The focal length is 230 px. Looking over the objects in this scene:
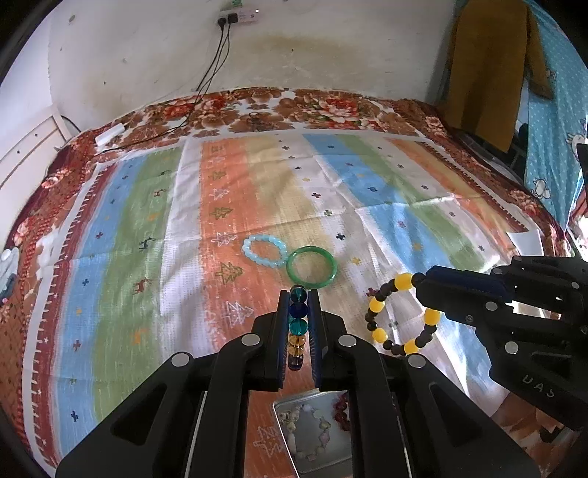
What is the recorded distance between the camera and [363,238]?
37.8 centimetres

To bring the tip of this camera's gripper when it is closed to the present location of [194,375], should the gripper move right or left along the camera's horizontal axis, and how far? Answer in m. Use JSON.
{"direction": "left", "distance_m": 0.034}

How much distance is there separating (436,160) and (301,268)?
74.2 centimetres

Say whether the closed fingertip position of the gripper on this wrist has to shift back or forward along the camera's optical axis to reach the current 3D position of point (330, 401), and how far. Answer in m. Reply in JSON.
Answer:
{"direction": "forward", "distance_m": 0.072}

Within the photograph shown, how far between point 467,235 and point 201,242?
0.56 m

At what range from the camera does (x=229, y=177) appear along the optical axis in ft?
1.56

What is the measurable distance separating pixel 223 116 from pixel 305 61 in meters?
0.46

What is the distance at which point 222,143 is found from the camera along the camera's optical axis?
23.14 inches

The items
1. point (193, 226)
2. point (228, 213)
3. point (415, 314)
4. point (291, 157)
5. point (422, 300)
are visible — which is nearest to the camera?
point (422, 300)

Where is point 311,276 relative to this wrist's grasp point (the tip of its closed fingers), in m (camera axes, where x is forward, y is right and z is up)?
(0.192, 0.019, -0.014)

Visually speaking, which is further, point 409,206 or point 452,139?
point 452,139

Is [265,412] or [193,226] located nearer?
[265,412]

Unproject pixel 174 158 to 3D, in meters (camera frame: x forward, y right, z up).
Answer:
(0.523, -0.341, 0.232)

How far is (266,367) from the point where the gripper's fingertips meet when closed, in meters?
0.06

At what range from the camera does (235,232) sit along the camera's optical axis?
14.47 inches

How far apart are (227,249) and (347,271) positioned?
0.19 m

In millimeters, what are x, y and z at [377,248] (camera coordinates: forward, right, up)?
(365, 134, -9)

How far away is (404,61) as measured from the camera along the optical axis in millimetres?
818

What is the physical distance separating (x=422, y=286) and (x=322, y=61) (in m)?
1.08

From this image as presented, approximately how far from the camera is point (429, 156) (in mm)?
720

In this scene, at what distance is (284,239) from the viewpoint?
364mm

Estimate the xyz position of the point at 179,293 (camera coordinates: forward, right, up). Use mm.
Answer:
(277, -164, -71)

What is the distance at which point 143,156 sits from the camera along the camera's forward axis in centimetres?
53.2

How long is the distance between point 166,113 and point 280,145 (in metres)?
0.57

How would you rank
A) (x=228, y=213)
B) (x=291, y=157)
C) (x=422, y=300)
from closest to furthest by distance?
1. (x=422, y=300)
2. (x=228, y=213)
3. (x=291, y=157)

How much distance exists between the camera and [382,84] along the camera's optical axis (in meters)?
0.91
